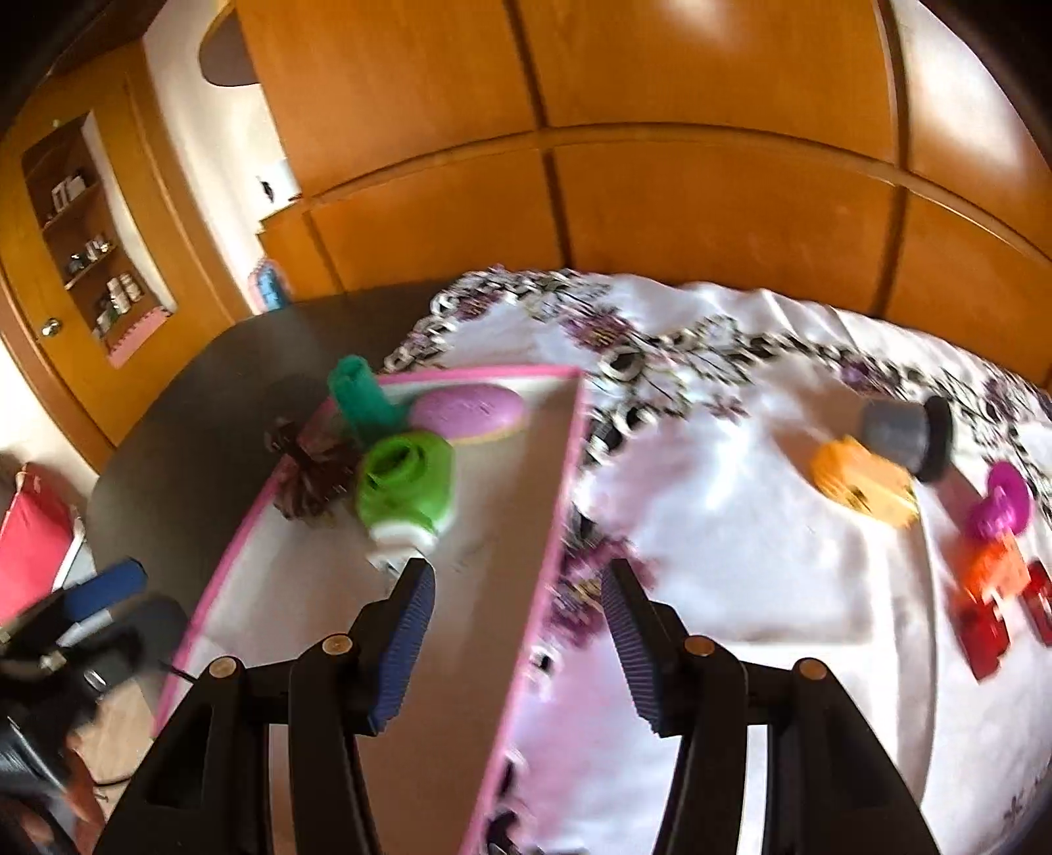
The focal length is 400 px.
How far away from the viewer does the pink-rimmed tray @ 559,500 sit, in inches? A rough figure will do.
7 in.

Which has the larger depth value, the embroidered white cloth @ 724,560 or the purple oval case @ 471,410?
The purple oval case is the more distant one.

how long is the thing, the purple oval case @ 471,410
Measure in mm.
Roughly 75 mm at its longest.

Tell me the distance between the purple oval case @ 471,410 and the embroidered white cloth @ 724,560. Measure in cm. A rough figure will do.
It comes to 16 cm.

